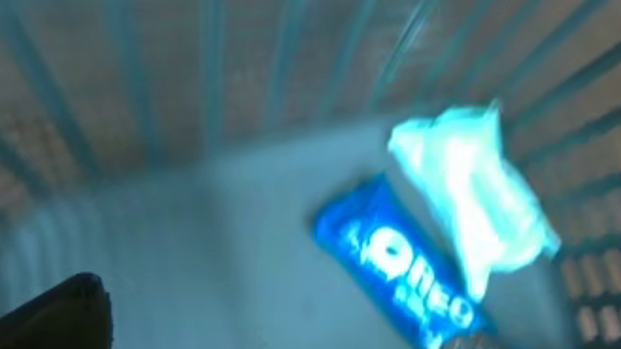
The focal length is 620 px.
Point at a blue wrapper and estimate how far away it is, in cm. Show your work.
Position in the image: (367, 231)
Opposite edges: (408, 338), (463, 287)
Span in pixels = √((463 - 408)² + (338 - 287)²) = 75 px
True span ≈ 4.8 cm
Depth = focal length · true span / span in pixels = 620 · 4.8 / 75 = 39.7 cm
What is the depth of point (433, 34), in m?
0.327
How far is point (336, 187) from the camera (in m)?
0.425
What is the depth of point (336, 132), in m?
0.427
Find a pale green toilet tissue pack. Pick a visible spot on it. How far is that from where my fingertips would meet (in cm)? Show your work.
Where the fingertips would meet: at (373, 309), depth ≈ 9.5 cm
Pale green toilet tissue pack: at (446, 148), depth ≈ 43.5 cm
Forward = object depth - fingertip depth = 43.5 - 9.5 = 34.0 cm
Right of the fingertips ≈ 4.8 cm
Down from the fingertips ≈ 0.5 cm
Distance = √(forward² + right² + down²) = √(34.0² + 4.8² + 0.5²) = 34.3 cm
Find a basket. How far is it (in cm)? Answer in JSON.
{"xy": [102, 68], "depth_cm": 25.3}
